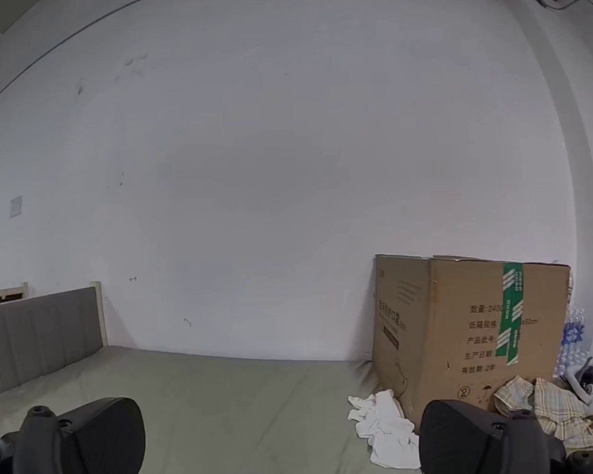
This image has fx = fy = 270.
Question: Estimate depth: the surface at (375,245). Use a full sentence.
Answer: The surface at (375,245) has a depth from the camera of 1.19 m.

Question: Need depth of the surface at (492,234) from the camera. Use a full sentence.
Answer: The camera depth at the surface at (492,234) is 1.14 m.

Question: Compute the depth of the surface at (113,124) in camera coordinates. Use a full sentence.
Answer: The camera is separated from the surface at (113,124) by 1.34 m.

Question: What's the 3D distance the surface at (375,245) to the surface at (90,111)? Use a full sentence.
Answer: The estimated distance from the surface at (90,111) to the surface at (375,245) is 2.00 m.

Question: Find the depth of the surface at (119,181). Use a full sentence.
Answer: Looking through the camera, the surface at (119,181) is about 1.31 m away.

